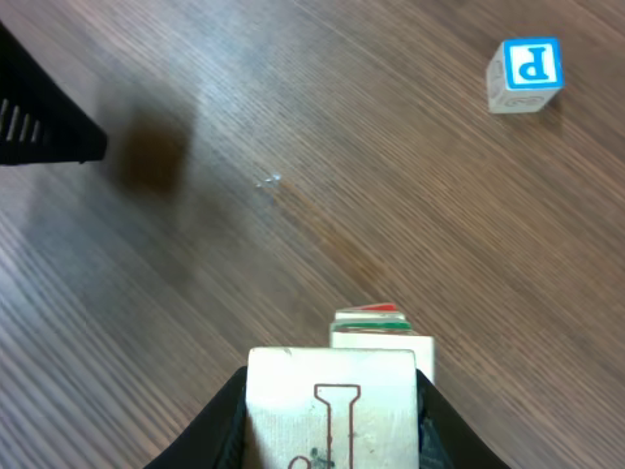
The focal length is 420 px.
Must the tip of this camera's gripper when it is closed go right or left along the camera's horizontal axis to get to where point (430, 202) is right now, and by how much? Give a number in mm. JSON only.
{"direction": "right", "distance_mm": 65}

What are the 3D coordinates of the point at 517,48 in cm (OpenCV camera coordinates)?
(11.2, -10.1, 22.4)

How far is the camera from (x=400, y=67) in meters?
0.26

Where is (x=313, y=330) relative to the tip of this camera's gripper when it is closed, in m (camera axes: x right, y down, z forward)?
(-0.004, 0.020, 0.147)

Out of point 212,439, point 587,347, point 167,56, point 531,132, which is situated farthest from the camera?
point 167,56

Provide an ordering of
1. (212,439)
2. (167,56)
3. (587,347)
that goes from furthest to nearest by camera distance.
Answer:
(167,56)
(587,347)
(212,439)

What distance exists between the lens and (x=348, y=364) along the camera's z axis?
0.258 feet

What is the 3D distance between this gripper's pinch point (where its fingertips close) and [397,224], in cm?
16.3

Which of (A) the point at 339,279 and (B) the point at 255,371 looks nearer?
(B) the point at 255,371

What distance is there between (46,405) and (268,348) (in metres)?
0.24

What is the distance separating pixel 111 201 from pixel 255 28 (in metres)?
0.14

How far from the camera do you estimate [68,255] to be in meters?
0.26

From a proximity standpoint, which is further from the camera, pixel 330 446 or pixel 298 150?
pixel 298 150

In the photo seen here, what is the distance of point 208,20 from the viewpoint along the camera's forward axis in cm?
27.8

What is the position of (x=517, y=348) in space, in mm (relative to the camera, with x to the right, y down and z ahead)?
(114, 64, 229)

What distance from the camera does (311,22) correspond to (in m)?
0.27

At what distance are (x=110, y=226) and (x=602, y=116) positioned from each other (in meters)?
0.31

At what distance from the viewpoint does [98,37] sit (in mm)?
284

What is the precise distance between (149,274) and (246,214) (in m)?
0.07

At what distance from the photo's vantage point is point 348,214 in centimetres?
25.0

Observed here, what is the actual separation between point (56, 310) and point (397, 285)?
20.4cm

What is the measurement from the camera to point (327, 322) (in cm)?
24.2

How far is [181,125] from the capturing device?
0.27m

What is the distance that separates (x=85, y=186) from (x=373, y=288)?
0.619 feet

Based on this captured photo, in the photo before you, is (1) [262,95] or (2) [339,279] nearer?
(2) [339,279]

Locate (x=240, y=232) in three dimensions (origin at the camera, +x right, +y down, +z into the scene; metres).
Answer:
(-0.043, -0.001, 0.255)

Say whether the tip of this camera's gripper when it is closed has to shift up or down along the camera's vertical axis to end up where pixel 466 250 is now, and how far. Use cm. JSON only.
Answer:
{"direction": "up", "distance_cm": 2.5}
